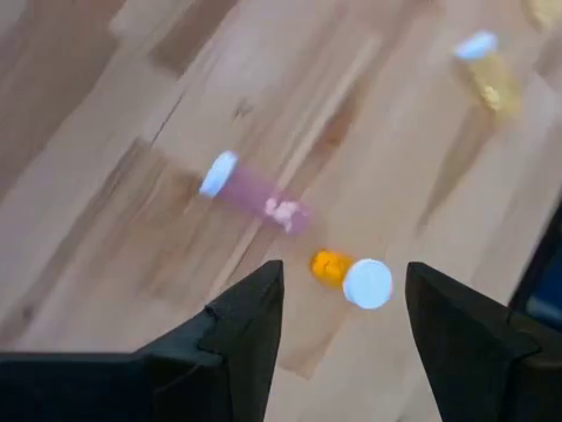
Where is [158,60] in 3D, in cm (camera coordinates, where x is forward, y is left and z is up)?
(21.9, 6.8, 8.4)

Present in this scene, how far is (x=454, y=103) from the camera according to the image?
0.930 ft

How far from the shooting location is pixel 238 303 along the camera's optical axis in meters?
0.078

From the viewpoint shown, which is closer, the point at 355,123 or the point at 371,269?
the point at 371,269

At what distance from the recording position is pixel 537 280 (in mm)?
321

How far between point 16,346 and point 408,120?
0.274 metres

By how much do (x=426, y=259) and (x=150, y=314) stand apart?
0.651 ft

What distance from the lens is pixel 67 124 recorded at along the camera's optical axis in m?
0.208

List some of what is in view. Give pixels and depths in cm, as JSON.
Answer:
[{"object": "light wooden worktop", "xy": [80, 140], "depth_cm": 21.0}, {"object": "pink capped bottle", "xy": [253, 195], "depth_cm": 24.1}, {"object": "white cap", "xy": [348, 278], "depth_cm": 19.8}]

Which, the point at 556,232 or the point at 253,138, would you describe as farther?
the point at 556,232

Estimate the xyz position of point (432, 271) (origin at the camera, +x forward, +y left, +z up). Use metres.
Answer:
(0.094, -0.039, -0.015)

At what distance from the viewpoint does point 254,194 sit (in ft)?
0.791

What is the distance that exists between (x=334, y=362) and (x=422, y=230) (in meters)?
0.118

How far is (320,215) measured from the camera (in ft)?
0.838

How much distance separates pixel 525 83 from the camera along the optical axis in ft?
1.001

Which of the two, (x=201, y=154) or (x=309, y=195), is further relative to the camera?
(x=309, y=195)

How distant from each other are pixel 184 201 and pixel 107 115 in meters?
0.061

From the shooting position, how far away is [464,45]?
28.2cm
